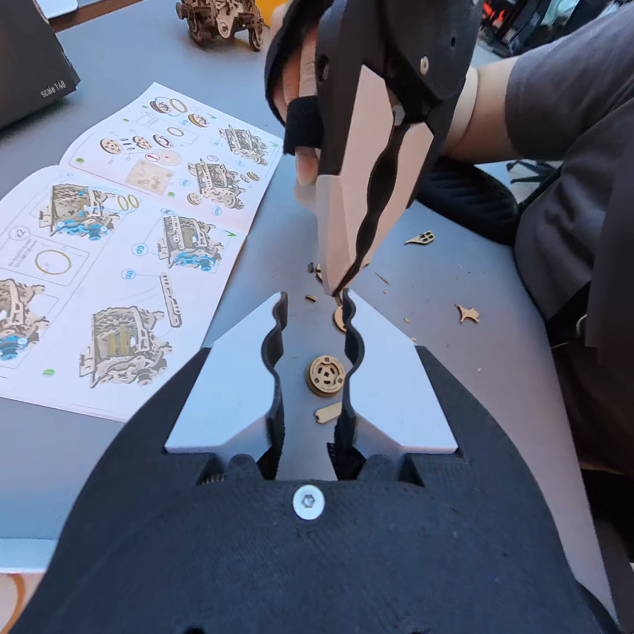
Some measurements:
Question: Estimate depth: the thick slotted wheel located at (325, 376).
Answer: 18.4 centimetres

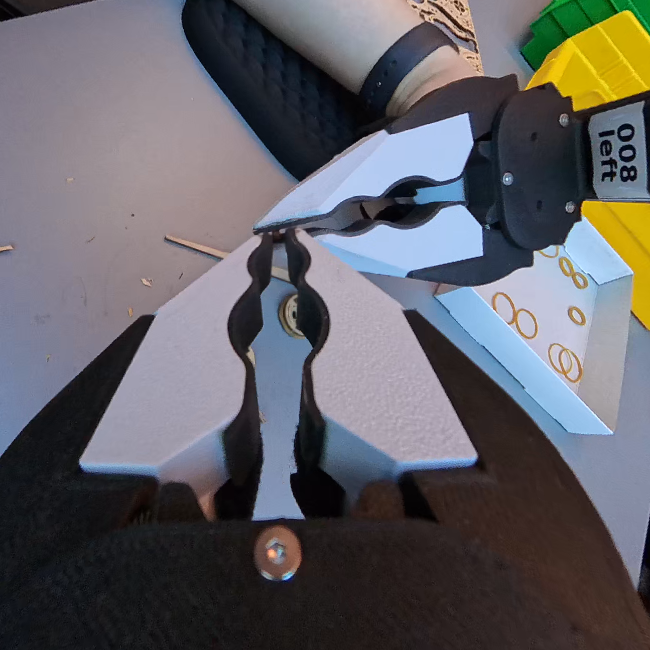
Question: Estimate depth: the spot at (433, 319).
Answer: 31.9 centimetres

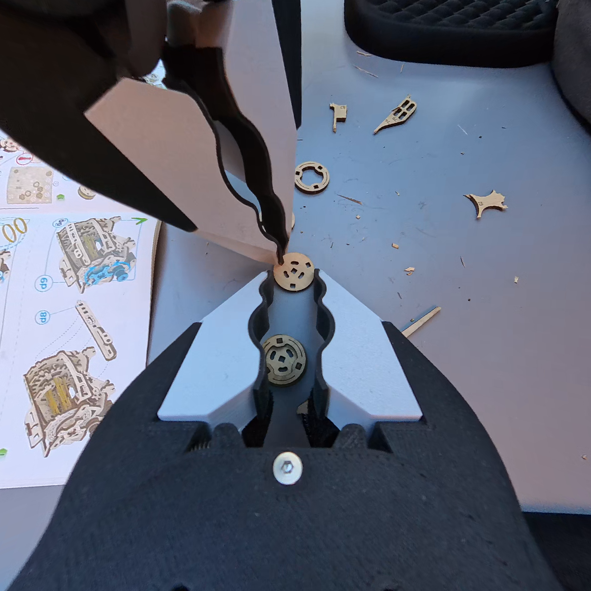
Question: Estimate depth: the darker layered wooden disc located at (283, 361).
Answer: 14.0 centimetres

